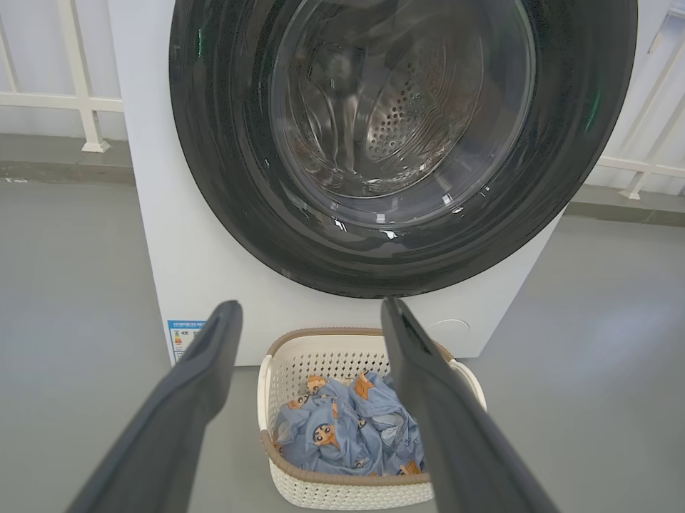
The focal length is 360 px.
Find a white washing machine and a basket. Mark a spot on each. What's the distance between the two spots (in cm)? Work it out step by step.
White washing machine: pixel (367, 134), depth ≈ 45.7 cm
Basket: pixel (326, 351), depth ≈ 56.5 cm
Offset across the image ≈ 31.6 cm
Depth offset = 56.5 - 45.7 = 10.8 cm
Distance = √(offset across the image² + depth offset²) = √(31.6² + 10.8²) = 33.4 cm
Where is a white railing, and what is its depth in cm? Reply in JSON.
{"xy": [79, 102], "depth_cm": 110.1}
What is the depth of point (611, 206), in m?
1.487
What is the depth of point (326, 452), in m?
0.447
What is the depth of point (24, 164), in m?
1.076
